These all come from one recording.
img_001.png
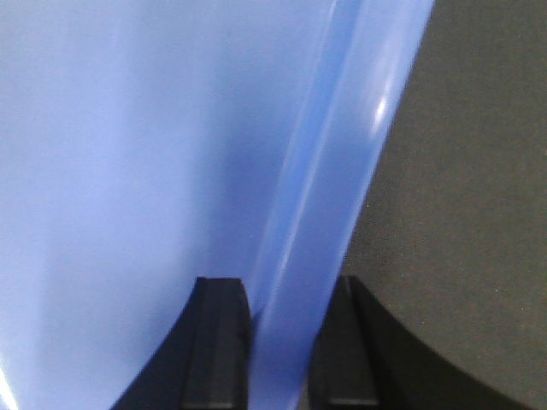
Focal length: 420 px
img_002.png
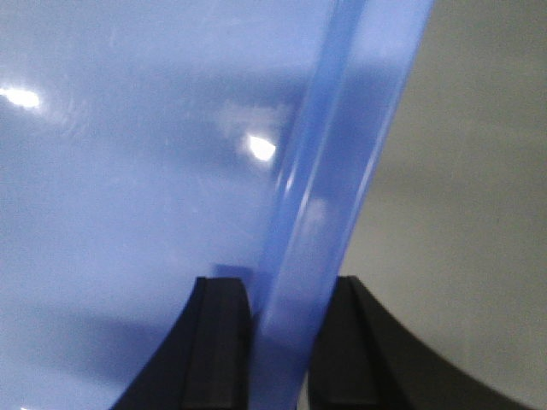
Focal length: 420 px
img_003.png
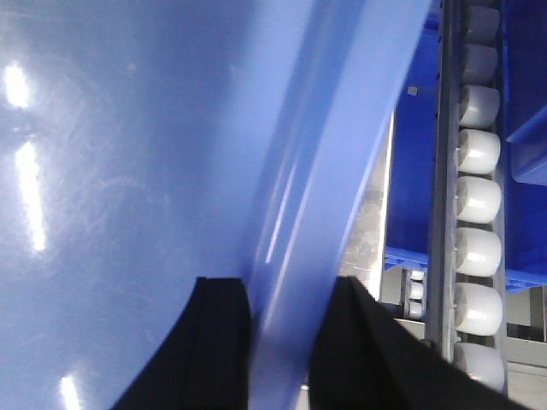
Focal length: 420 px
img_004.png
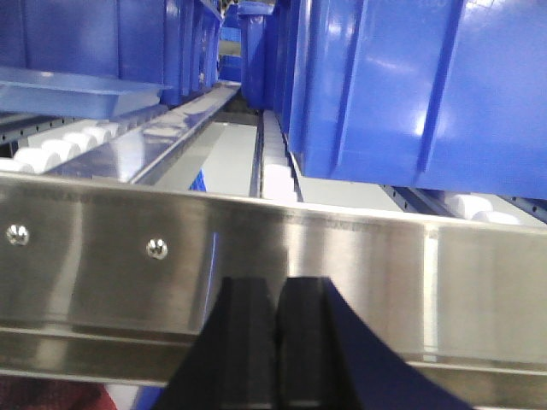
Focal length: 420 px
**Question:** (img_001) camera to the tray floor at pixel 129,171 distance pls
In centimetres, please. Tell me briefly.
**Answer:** About 14.3 cm.

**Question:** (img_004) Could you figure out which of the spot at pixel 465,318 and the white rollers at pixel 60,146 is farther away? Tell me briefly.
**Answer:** Looks like the white rollers at pixel 60,146.

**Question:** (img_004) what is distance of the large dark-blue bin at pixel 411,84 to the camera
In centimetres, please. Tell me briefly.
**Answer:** It's roughly 28.4 cm from the lens.

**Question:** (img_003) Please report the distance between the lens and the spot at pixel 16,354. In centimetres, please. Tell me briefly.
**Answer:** About 17.1 cm.

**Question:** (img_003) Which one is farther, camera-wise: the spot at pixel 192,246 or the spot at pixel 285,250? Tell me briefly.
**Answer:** The spot at pixel 192,246 lies farther out.

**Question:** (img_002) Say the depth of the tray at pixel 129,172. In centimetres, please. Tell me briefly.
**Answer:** I'd estimate 13.2 cm.

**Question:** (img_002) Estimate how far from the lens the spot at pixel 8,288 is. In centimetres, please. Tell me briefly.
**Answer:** It's roughly 14.1 cm from the lens.

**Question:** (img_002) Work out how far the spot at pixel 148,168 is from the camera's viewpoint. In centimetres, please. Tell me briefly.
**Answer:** I'd say 13.1 cm.

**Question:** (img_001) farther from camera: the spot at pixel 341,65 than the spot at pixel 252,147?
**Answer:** no

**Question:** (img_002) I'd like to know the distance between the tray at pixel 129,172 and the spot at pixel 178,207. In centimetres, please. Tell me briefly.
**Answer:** About 1.8 cm.

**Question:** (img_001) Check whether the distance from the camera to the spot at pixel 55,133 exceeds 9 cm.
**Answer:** yes

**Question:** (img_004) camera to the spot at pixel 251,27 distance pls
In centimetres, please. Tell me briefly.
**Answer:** 66.8 cm.

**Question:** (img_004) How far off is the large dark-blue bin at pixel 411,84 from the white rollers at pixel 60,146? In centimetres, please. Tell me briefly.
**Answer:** I get 24.6 cm.

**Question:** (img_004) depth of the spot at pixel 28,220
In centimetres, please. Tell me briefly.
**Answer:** Roughly 18.1 cm from the viewpoint.

